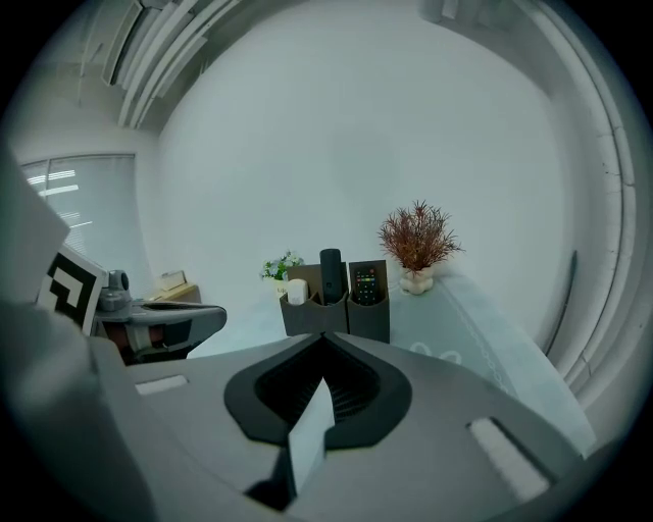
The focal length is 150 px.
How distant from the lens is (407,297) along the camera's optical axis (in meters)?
0.43

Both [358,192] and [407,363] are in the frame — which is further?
[358,192]

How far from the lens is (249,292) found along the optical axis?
840 mm

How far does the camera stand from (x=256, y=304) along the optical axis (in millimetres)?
574

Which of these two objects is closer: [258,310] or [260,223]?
[258,310]

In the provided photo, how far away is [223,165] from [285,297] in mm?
850

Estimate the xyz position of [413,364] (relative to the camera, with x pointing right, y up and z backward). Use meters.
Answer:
(0.043, -0.051, -0.060)

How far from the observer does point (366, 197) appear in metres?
0.51

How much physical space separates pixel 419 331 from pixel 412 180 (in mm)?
457

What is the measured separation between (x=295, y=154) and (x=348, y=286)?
0.56 meters

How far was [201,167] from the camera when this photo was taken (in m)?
0.78

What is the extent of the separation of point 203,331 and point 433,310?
1.508 ft

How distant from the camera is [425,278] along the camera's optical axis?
0.42m

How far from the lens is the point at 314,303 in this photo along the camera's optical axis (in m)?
0.33

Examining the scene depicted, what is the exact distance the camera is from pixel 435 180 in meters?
0.42

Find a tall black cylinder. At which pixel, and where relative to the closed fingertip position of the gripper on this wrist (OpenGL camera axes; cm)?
(331,271), offset (1.8, 2.6, -21.9)

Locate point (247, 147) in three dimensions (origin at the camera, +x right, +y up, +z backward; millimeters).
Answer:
(-390, 556, -619)

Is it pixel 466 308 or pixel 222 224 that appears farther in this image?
pixel 222 224
